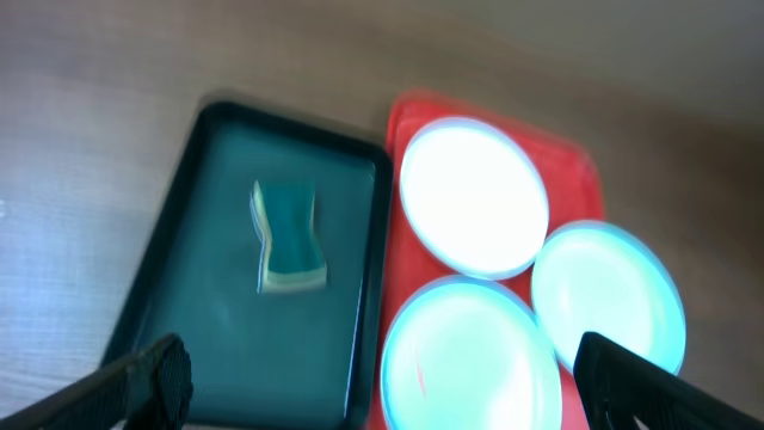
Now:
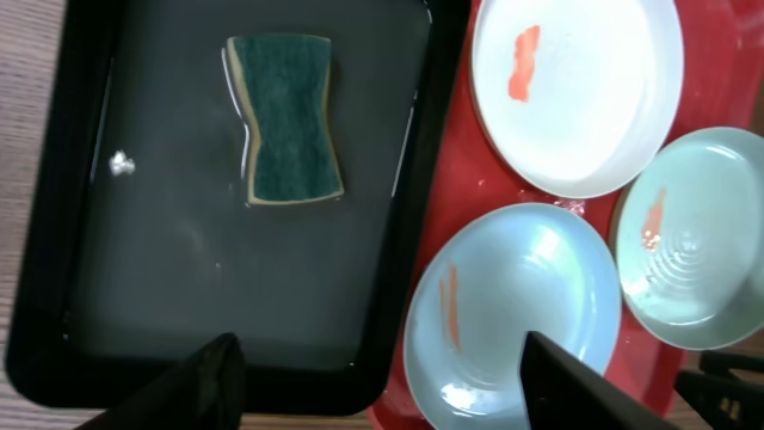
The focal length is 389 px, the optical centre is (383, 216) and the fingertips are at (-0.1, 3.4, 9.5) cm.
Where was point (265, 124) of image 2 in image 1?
[276, 232]
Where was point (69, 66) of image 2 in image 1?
[170, 201]
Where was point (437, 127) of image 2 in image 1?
[383, 230]
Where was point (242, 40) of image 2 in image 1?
[264, 184]
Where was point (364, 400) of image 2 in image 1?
out of view
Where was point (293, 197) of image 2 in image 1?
[294, 271]
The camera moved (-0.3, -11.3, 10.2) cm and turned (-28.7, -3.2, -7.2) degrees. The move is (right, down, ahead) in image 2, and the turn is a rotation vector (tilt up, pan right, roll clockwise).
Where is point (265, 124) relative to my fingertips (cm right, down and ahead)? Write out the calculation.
Same point in image 1: (276, 232)
Lens distortion: small
Without the rotation = (276, 232) rotated by (28.7, 3.2, 7.2) degrees = (300, 11)
Disparity in y = 11 - 124 = -113 px
Pixels from centre = 11 - 216 = -205 px
Depth = (focal length · move down - pixels from centre · move ahead) / disparity = (389 · (-11.3) - (-205) · 10.2) / (-113) = (-4395.7 - (-2091)) / (-113) = -2304.7 / (-113) = 20.4 cm
Right of the camera = (x - centre x) · depth / focal length = (265 - 383) · 20.4 / 389 = -6.2 cm
Down from the camera = (y - centre y) · depth / focal length = (124 - 216) · 20.4 / 389 = -4.8 cm
From the fingertips = (right, down, depth) - fingertips = (-6.2, -4.8, 20.4) - (-0.1, 3.4, 9.5) = (-6.1, -8.2, 10.9) cm
Between the fingers? no
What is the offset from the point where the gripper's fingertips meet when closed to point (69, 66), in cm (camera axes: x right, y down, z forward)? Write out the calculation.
Same point in image 1: (170, 201)
Lens distortion: small
Without the rotation = (170, 201) rotated by (28.7, 3.2, 7.2) degrees = (180, -44)
Disparity in x = 180 - 69 = 111 px
Pixels from centre = 180 - 383 = -203 px
Depth = (focal length · move right - pixels from centre · move ahead) / disparity = (389 · (-0.3) - (-203) · 10.2) / 111 = (-116.7 - (-2070.6)) / 111 = 1953.9 / 111 = 17.6 cm
Right of the camera ≈ -14.4 cm
Down from the camera ≈ -6.9 cm
From the fingertips = (right, down, depth) - fingertips = (-14.4, -6.9, 17.6) - (-0.1, 3.4, 9.5) = (-14.3, -10.3, 8.1) cm
Between the fingers? no
